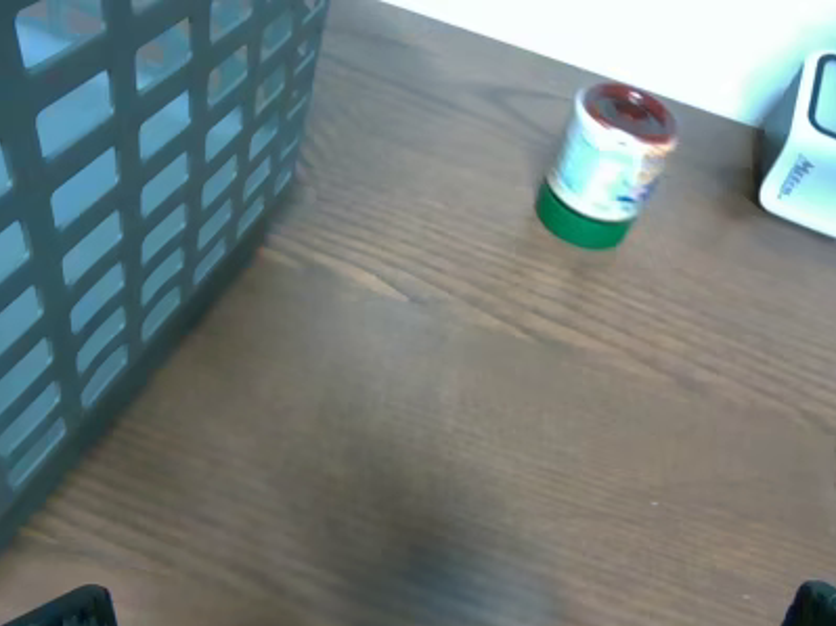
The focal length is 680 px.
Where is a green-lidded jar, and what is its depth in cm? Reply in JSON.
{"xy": [600, 181], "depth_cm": 40.8}
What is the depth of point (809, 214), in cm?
50.7
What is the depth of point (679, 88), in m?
0.597
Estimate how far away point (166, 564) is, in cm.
26.3
